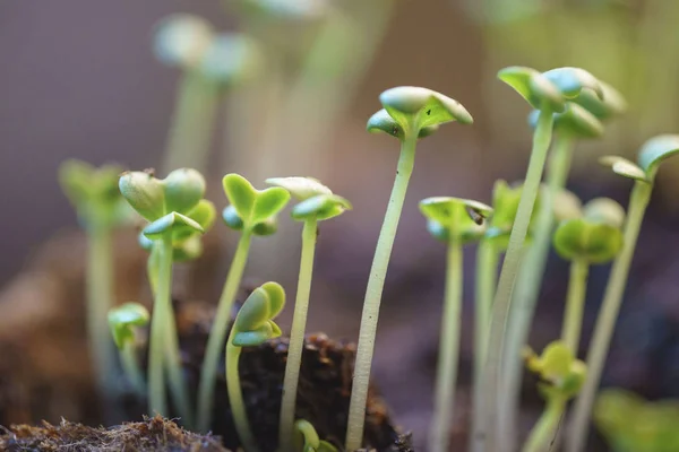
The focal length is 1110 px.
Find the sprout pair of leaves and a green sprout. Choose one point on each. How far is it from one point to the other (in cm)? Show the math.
Sprout pair of leaves: at (415, 112), depth ≈ 13.5 cm
Green sprout: at (250, 223), depth ≈ 14.9 cm
Difference across the image ≈ 2.5 cm
Depth difference = 14.9 − 13.5 = 1.4 cm
Total distance = √(difference across the image² + depth difference²) = √(2.5² + 1.4²) = 2.9 cm
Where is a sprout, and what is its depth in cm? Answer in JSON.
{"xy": [309, 216], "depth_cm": 14.1}
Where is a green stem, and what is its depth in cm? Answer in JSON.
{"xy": [531, 285], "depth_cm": 18.4}
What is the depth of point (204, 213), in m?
0.159
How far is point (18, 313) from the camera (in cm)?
22.5
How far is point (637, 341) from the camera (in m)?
0.234
